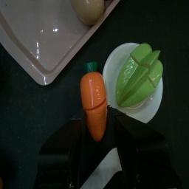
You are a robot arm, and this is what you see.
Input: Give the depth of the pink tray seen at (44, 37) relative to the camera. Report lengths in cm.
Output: 17.7 centimetres
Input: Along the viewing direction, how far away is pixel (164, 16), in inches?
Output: 8.0 inches
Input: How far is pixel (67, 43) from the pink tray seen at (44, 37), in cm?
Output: 3.5 centimetres
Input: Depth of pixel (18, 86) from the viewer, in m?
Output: 0.170 metres
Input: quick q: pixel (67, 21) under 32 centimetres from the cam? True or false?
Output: true
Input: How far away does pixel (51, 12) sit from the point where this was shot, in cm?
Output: 18.0 centimetres
